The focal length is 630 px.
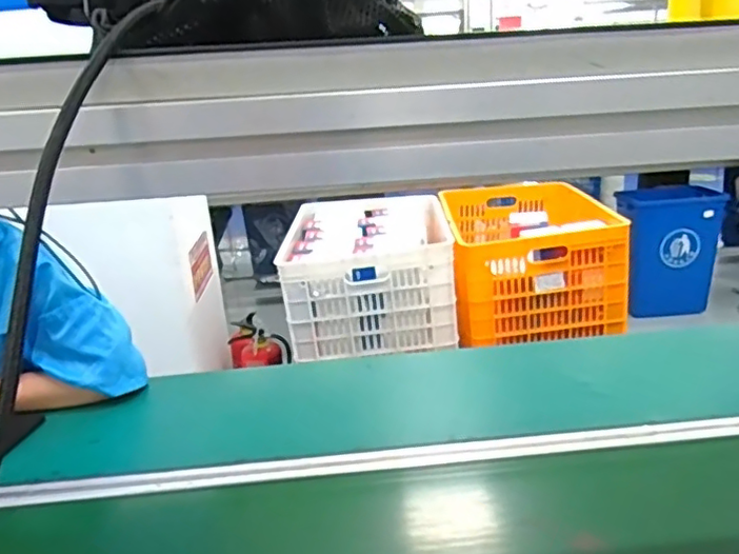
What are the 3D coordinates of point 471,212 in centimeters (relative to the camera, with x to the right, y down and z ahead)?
(36.7, -23.4, 228.2)

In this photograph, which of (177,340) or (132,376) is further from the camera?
(177,340)

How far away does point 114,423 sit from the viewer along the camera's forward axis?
3.143ft

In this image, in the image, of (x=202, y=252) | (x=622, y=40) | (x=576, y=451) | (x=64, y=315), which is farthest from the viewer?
(x=202, y=252)

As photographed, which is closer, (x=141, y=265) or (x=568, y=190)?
(x=141, y=265)

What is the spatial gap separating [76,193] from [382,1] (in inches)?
7.68

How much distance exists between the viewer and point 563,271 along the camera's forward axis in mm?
1692

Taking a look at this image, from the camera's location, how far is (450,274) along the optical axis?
5.302 feet

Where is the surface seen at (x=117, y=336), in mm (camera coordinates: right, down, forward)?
(-404, 95, 1012)

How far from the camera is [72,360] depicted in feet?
3.264

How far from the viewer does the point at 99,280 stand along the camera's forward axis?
1.531 m

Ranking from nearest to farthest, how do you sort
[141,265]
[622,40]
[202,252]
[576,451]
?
[622,40]
[576,451]
[141,265]
[202,252]

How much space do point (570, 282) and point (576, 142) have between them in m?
1.487

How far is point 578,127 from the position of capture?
285mm

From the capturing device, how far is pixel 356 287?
1606 millimetres

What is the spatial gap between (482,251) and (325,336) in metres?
0.471

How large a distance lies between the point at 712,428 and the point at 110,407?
0.877 meters

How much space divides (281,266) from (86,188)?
4.325ft

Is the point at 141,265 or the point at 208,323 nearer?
the point at 141,265

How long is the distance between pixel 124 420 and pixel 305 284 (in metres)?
0.680

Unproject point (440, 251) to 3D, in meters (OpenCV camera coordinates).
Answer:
(0.179, -0.065, 1.585)

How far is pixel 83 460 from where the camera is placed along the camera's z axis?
888 mm

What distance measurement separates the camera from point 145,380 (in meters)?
1.058
